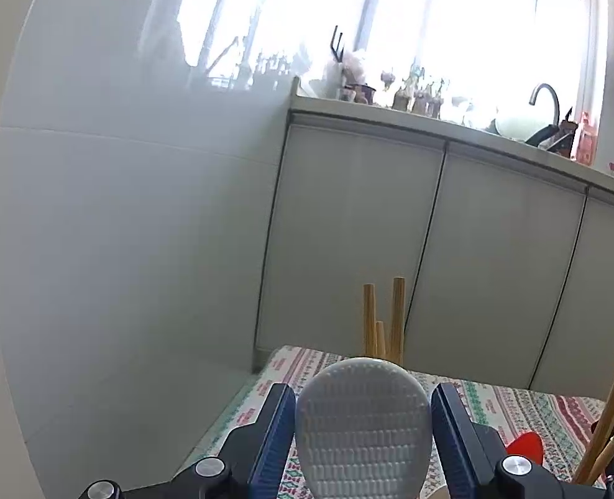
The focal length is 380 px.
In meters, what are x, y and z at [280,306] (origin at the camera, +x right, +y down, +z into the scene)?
(-0.074, 0.155, 1.042)

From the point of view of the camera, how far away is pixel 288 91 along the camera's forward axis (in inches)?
35.70

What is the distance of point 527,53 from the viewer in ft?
4.539

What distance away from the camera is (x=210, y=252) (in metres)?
0.710

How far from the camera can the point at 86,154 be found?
13.89 inches

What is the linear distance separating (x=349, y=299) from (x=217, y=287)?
373 millimetres

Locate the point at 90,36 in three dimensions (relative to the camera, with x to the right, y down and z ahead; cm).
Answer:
(-22.6, -22.0, 29.7)

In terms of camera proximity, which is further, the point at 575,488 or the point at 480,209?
the point at 480,209

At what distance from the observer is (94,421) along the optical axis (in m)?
0.413

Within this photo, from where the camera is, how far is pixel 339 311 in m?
1.004

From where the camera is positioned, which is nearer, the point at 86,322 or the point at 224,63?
the point at 86,322

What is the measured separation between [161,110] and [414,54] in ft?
4.644

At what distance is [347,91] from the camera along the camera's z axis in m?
1.265

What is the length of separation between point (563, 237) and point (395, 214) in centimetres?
45.7

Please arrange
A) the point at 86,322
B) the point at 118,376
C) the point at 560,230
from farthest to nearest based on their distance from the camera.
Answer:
the point at 560,230, the point at 118,376, the point at 86,322

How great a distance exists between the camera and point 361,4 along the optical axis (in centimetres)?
143.2

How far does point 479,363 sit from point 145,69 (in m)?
1.007

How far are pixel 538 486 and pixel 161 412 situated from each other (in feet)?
2.168

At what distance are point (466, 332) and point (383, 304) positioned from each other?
236 millimetres

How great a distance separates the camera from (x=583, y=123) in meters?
1.292

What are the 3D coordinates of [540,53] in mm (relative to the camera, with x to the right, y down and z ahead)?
(1028, -963, 1368)

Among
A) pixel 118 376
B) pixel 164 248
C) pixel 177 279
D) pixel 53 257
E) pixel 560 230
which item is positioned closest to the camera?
pixel 53 257

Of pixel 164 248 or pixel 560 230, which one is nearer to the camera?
pixel 164 248
